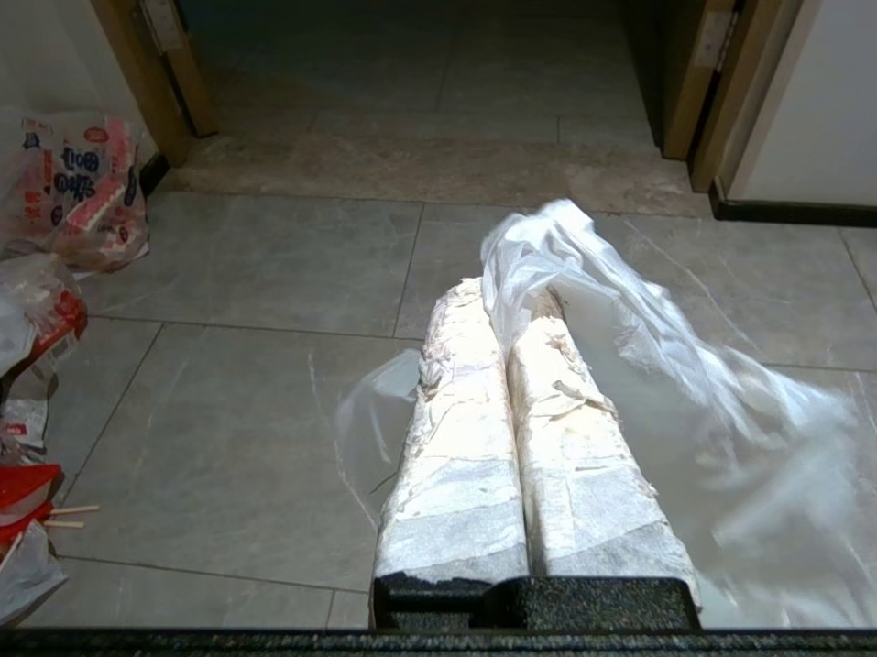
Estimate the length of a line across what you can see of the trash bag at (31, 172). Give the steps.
Physical size ≈ 22.9 cm
Opposite edges: (28, 246), (35, 113)
Size in the image = sqrt((35 - 28)^2 + (246 - 113)^2) = 133 px
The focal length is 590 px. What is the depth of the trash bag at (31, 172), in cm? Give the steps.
Distance from the camera = focal length * physical size / size in the image = 590 * 22.9 / 133 = 101.6 cm
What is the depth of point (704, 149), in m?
1.18
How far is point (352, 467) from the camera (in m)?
0.83
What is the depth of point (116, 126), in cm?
108.5
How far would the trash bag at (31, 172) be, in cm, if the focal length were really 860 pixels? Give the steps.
Distance from the camera = focal length * physical size / size in the image = 860 * 22.9 / 133 = 148.1 cm
